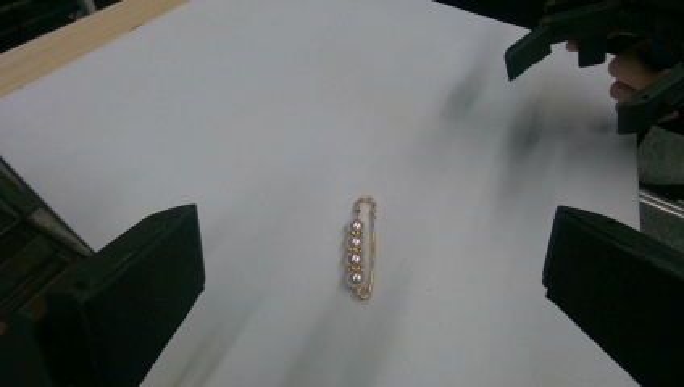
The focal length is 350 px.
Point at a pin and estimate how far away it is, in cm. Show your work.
Position in the image: (355, 241)
Edge pixels: (347, 247), (374, 248)
Size in the image = √((374 − 347)² + (248 − 247)²) = 27 px
Actual size ≈ 1.9 cm
Depth = focal length × actual size / size in the image = 350 × 1.9 / 27 = 24.6 cm
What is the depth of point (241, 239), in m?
0.23
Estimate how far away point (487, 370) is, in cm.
19.5
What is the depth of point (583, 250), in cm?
7.3
